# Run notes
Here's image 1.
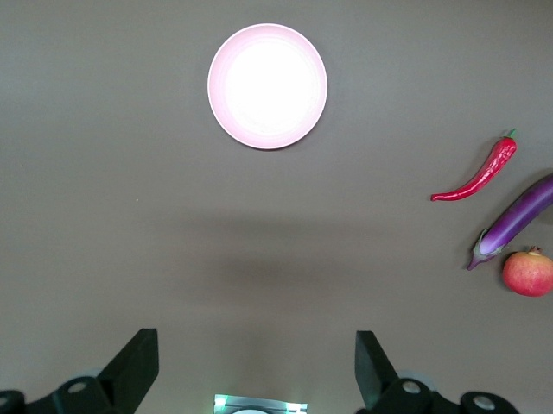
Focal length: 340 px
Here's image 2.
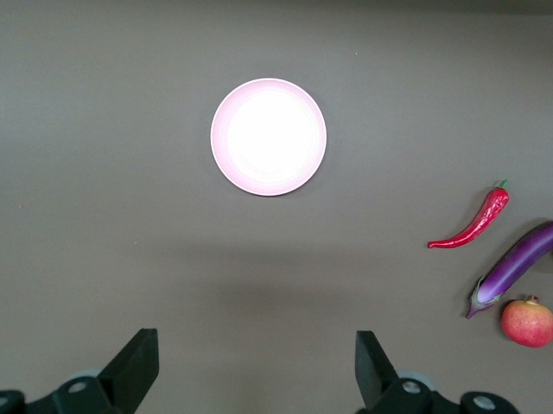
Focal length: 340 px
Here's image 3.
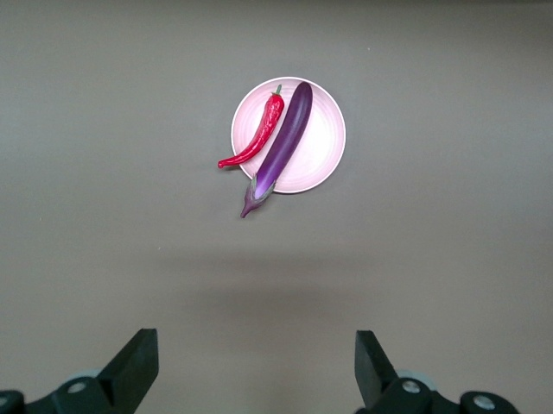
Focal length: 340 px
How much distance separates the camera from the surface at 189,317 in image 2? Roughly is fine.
63 centimeters or so.
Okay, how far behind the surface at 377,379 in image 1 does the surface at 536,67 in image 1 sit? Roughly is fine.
By about 43 centimeters.
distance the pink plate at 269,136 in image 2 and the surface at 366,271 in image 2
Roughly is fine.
Estimated: 30 centimeters.
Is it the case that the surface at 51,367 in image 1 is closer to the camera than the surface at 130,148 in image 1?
Nope.
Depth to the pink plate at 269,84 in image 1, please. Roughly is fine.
It's roughly 56 centimeters from the lens.
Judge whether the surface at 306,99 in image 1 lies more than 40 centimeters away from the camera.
Yep.
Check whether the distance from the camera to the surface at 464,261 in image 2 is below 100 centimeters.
Yep.
